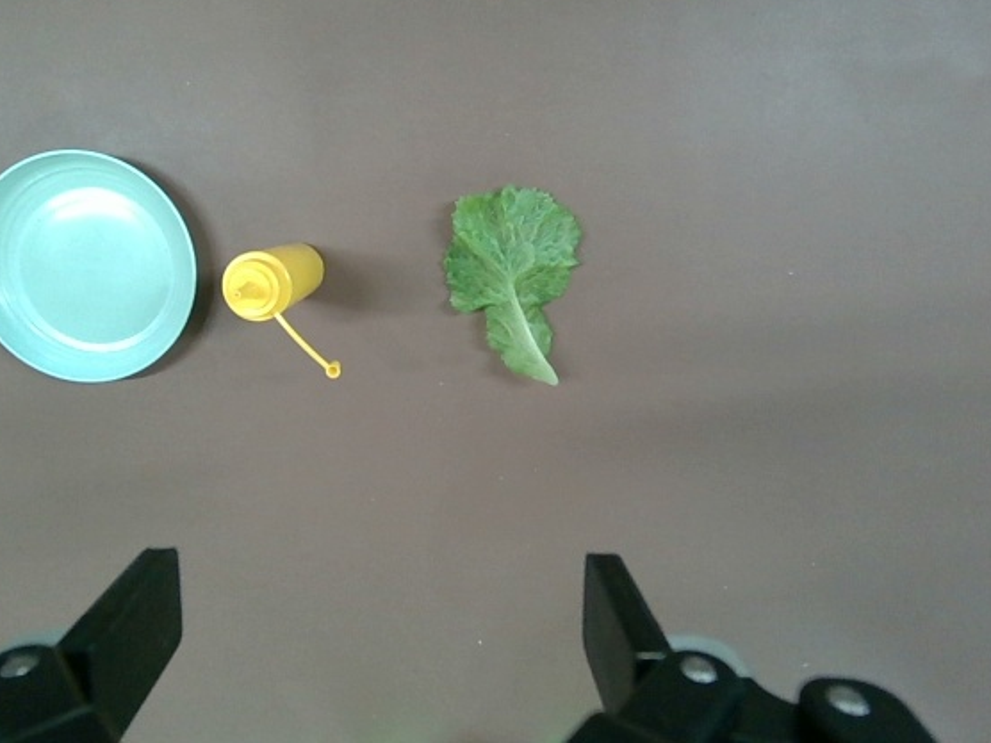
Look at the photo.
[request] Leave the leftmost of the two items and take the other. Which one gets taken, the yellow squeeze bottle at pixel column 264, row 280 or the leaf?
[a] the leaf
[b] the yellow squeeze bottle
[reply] a
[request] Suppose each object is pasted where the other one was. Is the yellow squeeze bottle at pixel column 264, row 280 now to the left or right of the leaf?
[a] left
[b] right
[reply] b
